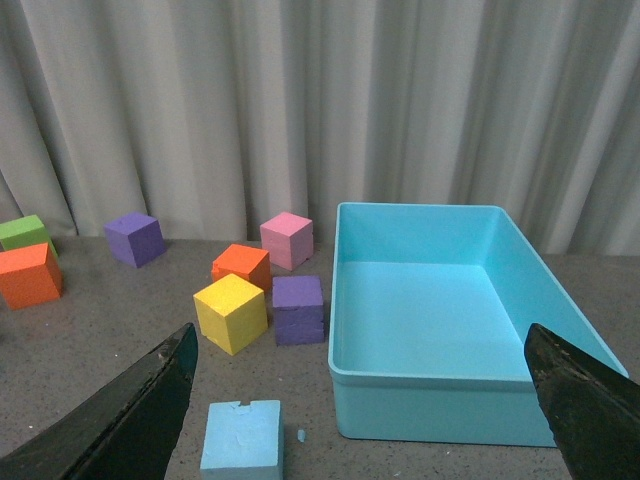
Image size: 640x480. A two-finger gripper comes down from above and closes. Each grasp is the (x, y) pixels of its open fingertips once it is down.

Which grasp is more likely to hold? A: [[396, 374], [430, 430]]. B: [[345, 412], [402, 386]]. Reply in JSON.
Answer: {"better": "A", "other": "slips"}

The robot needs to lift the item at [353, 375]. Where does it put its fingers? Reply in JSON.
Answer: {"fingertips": [[309, 347], [355, 350]]}

